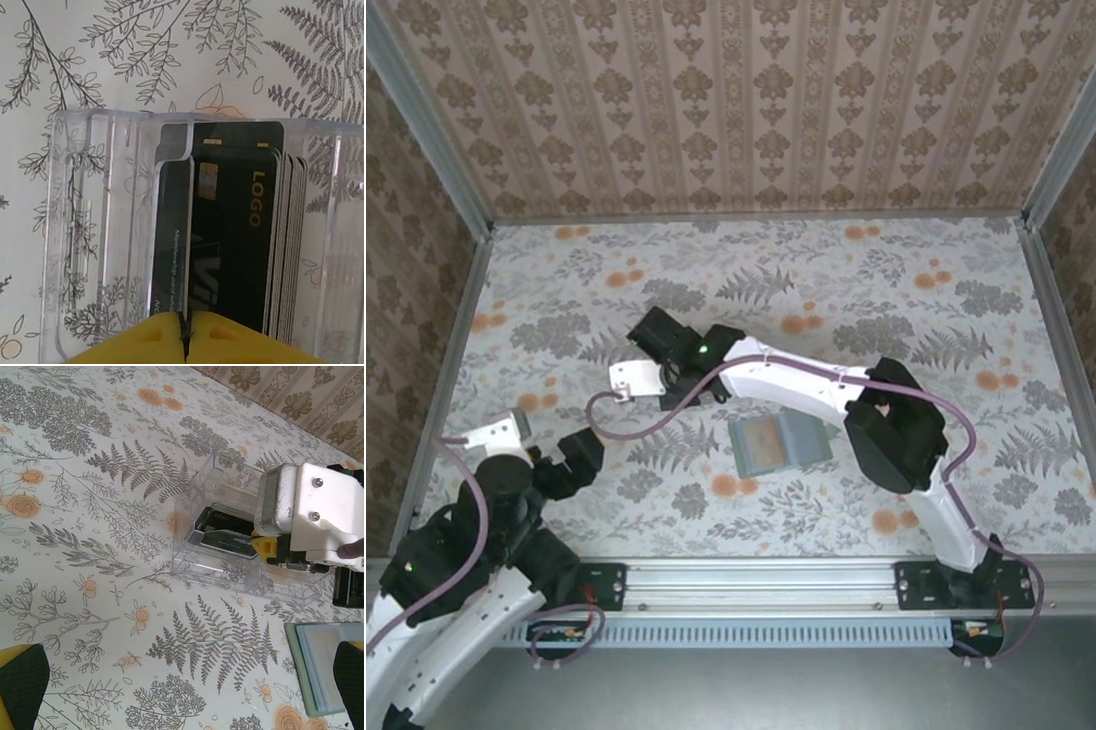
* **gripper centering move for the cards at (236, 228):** 0.6 inches to the right, 0.3 inches up
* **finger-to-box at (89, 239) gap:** 3.3 inches
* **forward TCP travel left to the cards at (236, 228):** 1.2 inches
